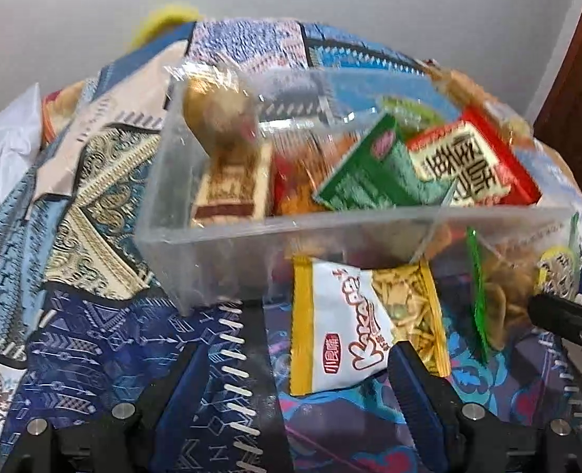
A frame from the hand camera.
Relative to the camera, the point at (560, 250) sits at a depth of 137 mm.
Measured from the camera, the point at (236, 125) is 159 mm away.
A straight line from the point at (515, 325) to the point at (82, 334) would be 251 mm long.
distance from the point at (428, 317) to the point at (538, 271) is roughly 66 mm
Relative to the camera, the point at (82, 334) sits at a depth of 158 mm.
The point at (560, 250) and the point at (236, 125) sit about 192 mm from each other.
